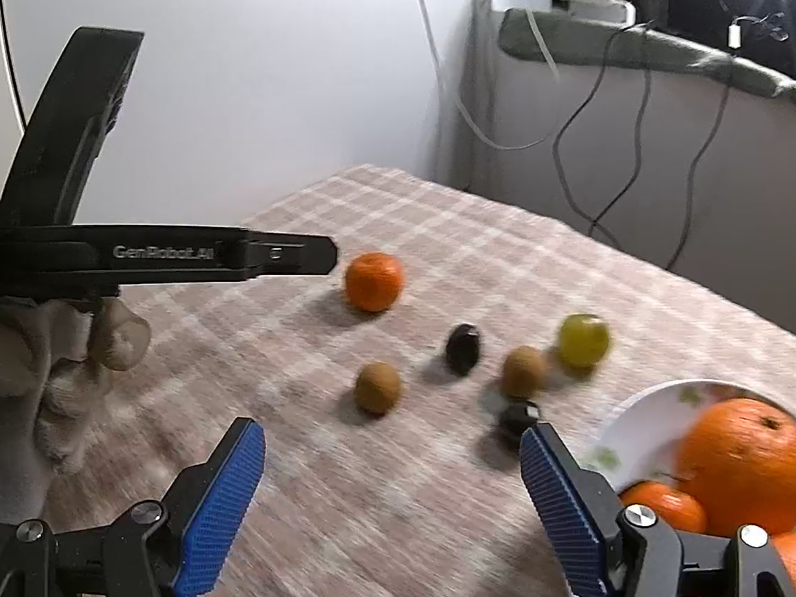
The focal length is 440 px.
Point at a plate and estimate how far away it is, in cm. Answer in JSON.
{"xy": [633, 449], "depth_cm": 16.8}
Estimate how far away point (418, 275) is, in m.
0.316
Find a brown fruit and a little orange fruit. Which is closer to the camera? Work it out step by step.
Brown fruit: at (380, 382), depth ≈ 21.6 cm
Little orange fruit: at (681, 510), depth ≈ 11.6 cm
Comparison: 11.6 < 21.6
Closer: little orange fruit
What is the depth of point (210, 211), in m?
0.402
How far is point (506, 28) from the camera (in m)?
0.528
